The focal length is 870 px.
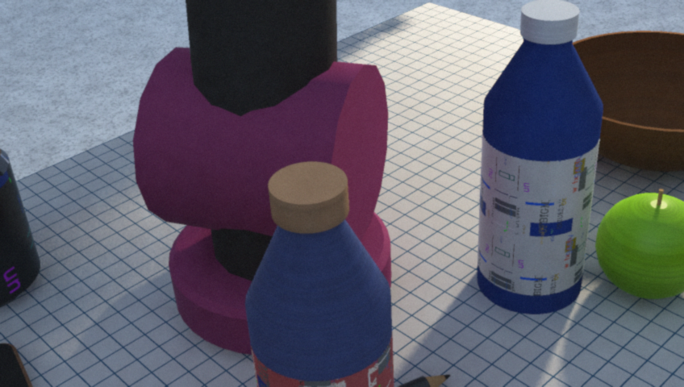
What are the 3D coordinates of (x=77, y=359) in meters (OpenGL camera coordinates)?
(-0.158, -0.099, -0.521)

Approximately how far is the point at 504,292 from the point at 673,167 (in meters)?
0.184

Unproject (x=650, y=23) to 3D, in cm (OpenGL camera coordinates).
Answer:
(93.4, 51.4, -264.6)

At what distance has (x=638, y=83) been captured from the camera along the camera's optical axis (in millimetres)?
734

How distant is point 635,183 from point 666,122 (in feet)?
0.310

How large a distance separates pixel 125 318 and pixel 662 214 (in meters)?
0.333

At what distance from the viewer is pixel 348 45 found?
88.7 cm

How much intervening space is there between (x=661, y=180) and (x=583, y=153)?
0.664 ft

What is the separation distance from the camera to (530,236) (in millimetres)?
502

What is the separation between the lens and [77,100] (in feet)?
7.934

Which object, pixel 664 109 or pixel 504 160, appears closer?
pixel 504 160

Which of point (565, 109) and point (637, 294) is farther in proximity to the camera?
point (637, 294)

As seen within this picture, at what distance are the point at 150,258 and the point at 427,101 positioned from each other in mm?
298

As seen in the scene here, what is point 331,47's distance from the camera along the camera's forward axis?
47.3cm

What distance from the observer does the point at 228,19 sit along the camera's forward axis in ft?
1.447

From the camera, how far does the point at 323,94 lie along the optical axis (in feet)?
1.499

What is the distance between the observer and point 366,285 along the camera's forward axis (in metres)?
0.341

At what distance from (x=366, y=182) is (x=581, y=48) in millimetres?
301

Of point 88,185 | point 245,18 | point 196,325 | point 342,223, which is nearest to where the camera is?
point 342,223

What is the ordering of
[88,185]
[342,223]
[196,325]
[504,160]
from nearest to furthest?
[342,223]
[504,160]
[196,325]
[88,185]

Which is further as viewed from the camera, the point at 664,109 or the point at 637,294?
the point at 664,109

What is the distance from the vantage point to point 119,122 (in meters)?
2.296

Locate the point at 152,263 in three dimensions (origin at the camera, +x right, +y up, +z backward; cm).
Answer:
(-13.0, -4.8, -59.7)
